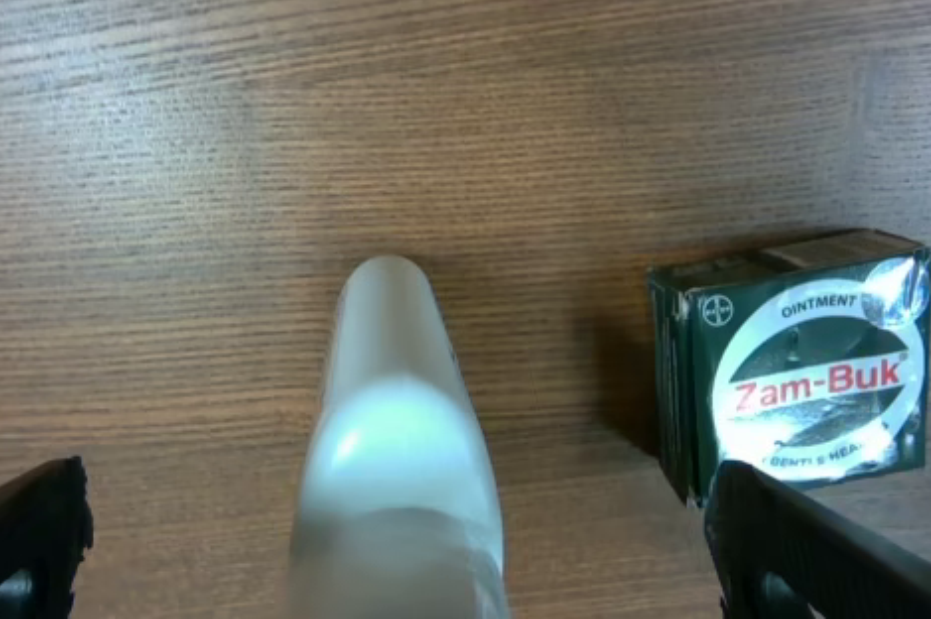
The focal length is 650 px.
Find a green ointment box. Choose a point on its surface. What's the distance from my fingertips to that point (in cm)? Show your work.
Where the fingertips would meet: pixel (397, 491), depth: about 9.5 cm
Green ointment box: pixel (791, 322), depth: about 16.0 cm
Forward = object depth - fingertip depth = 16.0 - 9.5 = 6.5 cm
Right of the fingertips: about 9.8 cm
Down from the fingertips: about -1.9 cm
Straight-line distance = sqrt(forward^2 + right^2 + down^2) = sqrt(6.5^2 + 9.8^2 + (-1.9)^2) = 11.9 cm
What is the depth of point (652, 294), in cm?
17.8
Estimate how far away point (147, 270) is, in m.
0.185
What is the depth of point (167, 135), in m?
0.177
